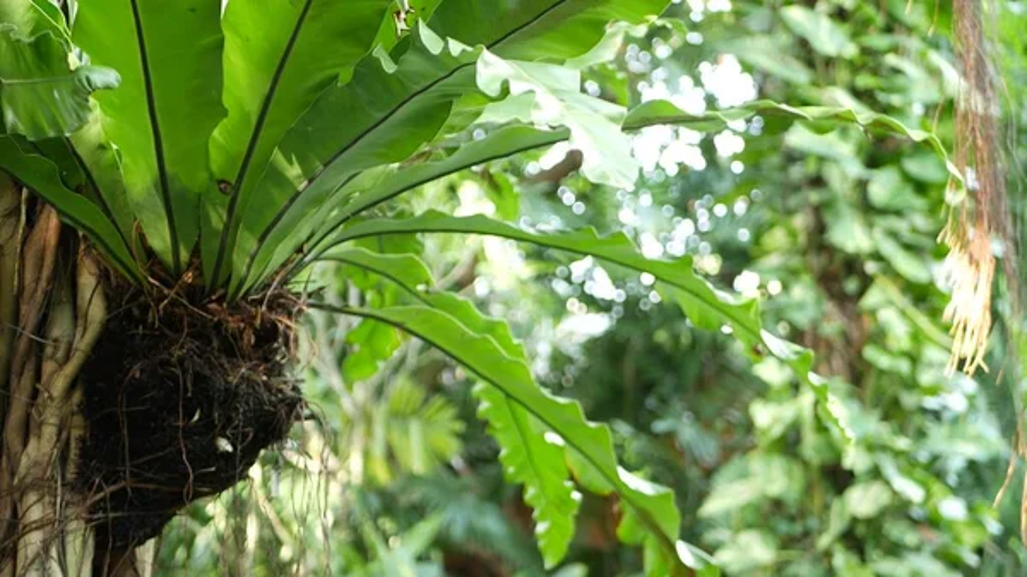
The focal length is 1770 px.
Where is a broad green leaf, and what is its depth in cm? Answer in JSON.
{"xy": [632, 122], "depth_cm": 195.4}
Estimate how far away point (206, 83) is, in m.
1.695
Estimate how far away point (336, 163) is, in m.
1.760
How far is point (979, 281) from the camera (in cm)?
213.4
